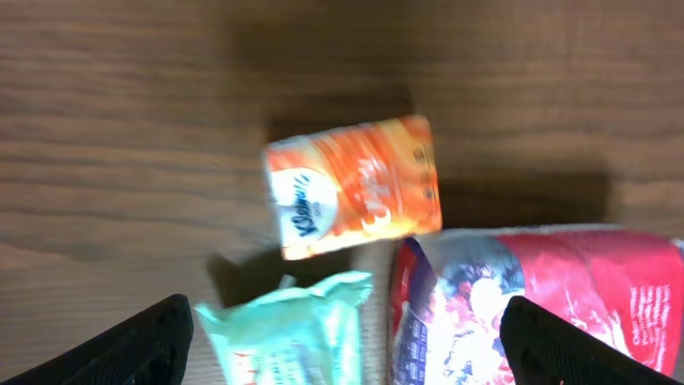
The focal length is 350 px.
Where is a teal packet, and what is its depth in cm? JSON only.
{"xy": [285, 337], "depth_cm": 14.9}
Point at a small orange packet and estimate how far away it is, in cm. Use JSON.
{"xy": [353, 174], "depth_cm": 14.4}
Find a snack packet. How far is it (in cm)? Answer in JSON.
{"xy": [600, 273], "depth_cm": 13.4}
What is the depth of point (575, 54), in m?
0.18
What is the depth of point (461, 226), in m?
0.18
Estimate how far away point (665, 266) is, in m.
0.14
